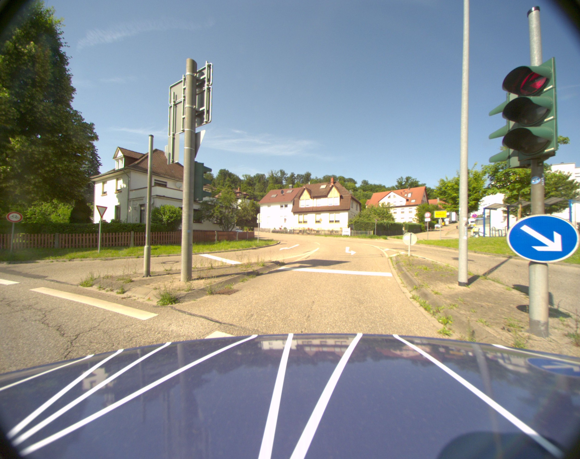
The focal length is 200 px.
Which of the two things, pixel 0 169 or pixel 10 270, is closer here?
pixel 10 270

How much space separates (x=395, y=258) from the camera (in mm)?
10603

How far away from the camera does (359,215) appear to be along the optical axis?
122ft

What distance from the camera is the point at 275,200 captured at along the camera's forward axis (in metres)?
45.5

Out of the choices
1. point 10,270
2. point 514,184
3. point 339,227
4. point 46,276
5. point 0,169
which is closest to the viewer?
point 46,276

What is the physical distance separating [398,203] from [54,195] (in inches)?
2858

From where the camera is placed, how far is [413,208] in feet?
205

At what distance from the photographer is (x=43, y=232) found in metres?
12.6

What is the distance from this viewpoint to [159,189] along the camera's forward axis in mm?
18543

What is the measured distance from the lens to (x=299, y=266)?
9.45m

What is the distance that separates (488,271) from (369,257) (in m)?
5.04

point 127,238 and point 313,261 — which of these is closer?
point 313,261

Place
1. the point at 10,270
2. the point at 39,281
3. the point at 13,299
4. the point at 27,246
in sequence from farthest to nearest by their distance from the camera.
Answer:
the point at 27,246
the point at 10,270
the point at 39,281
the point at 13,299

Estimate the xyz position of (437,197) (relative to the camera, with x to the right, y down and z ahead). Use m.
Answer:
(14.59, -3.41, 20.37)

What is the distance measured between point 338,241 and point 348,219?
1531 centimetres

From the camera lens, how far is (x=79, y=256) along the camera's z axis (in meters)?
11.5

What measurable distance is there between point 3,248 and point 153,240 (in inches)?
286

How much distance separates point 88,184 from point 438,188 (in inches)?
1202

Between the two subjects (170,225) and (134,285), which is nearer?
(134,285)

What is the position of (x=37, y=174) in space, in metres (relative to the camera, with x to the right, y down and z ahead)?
(-15.02, -3.36, 12.05)

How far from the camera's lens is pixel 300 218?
1704 inches

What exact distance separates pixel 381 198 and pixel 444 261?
211ft

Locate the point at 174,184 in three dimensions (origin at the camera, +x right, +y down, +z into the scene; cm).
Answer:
(-1410, -567, 2463)
